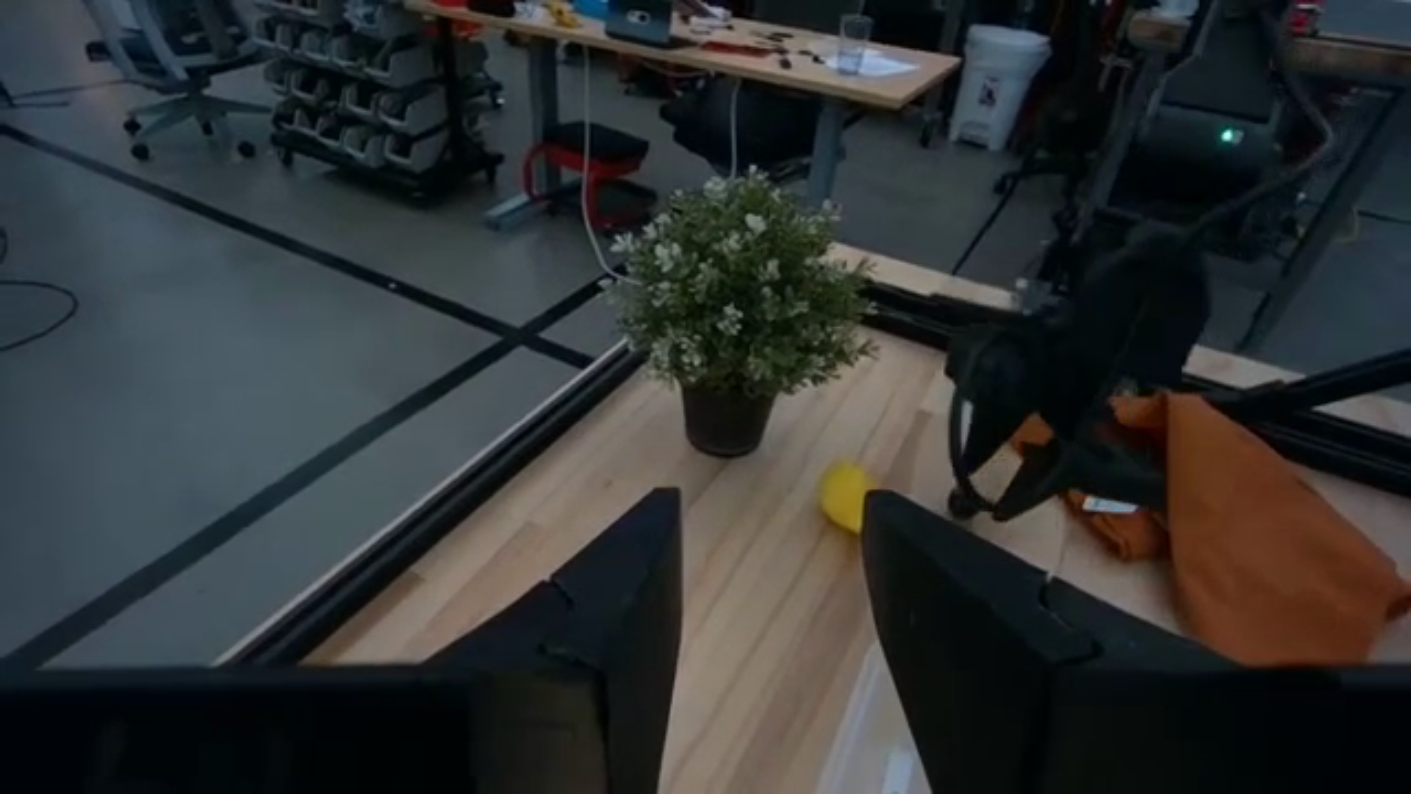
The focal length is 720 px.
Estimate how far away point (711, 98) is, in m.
2.707
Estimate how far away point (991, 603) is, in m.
0.069
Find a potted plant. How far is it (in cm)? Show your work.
Location: (741, 305)
Opposite edges: (676, 195), (802, 387)
Apparent size = √((802 − 676)² + (387 − 195)²) = 230 px
Physical size ≈ 15.8 cm
Depth = focal length × physical size ÷ apparent size = 720 × 15.8 ÷ 230 = 49.5 cm
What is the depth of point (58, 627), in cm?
139.0
